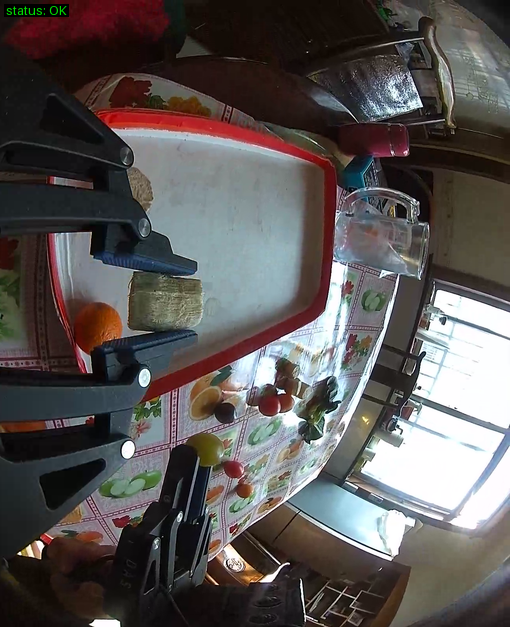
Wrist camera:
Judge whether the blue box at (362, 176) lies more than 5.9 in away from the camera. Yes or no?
yes
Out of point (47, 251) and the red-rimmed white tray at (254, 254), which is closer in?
Closer: point (47, 251)
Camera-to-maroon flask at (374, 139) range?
12.4 in or so.
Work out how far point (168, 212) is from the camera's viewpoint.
The depth is 6.7 in.
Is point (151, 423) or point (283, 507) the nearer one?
Point (151, 423) is nearer.
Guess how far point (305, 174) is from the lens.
It's 10.3 in away.
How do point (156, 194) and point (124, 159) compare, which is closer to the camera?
Point (124, 159).
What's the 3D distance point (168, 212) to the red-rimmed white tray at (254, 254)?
Best guess: 4.1 in.
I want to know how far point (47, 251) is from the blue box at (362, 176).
Around 15.8 in, point to point.
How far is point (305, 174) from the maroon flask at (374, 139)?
The distance is about 8.0 in.
